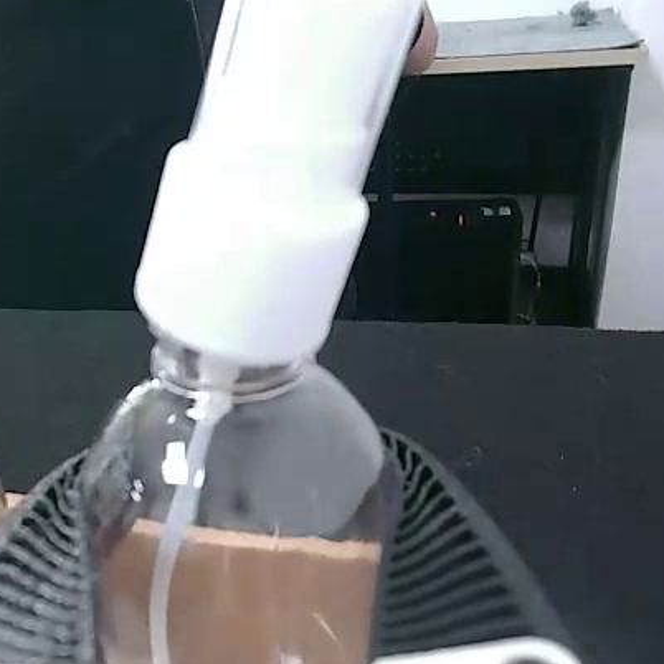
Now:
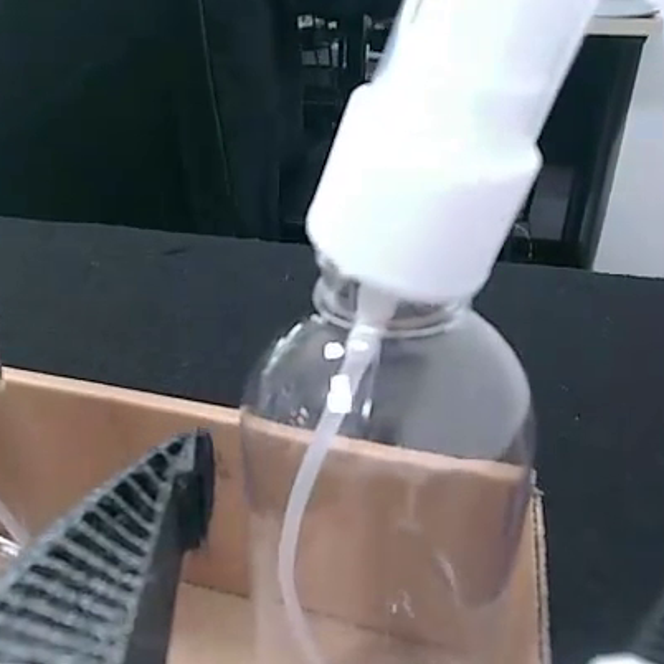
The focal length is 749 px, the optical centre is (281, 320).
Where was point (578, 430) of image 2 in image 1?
[563, 493]
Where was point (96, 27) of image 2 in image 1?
[94, 115]
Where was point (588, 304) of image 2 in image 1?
[571, 363]
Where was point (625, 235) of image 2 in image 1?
[631, 259]
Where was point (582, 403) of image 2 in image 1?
[566, 466]
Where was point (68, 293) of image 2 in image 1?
[77, 384]
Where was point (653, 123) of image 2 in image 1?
[648, 148]
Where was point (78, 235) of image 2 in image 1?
[85, 324]
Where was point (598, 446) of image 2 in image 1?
[582, 509]
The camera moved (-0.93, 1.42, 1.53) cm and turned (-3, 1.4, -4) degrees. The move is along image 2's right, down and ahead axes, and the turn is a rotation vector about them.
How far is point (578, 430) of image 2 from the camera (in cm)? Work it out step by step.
In image 1: (563, 493)
Lens distortion: small
Without the rotation = (563, 493) rotated by (3, -1.4, 4) degrees = (528, 469)
Shift in x = 528 - 578 = -50 px
Pixels from centre = 528 - 281 = 247 px
Depth = (focal length * move right - pixels from centre * move ahead) / shift = (749 * (-0.93) - 247 * 1.53) / (-50) = (-696.57 - 377.91) / (-50) = -1074.48 / (-50) = 21.5 cm
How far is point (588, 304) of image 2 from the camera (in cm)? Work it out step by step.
In image 1: (571, 363)
Lens distortion: small
Without the rotation = (571, 363) rotated by (3, -1.4, 4) degrees = (547, 343)
Shift in x = 547 - 588 = -41 px
Pixels from centre = 547 - 281 = 266 px
Depth = (focal length * move right - pixels from centre * move ahead) / shift = (749 * (-0.93) - 266 * 1.53) / (-41) = (-696.57 - 406.98) / (-41) = -1103.55 / (-41) = 26.9 cm
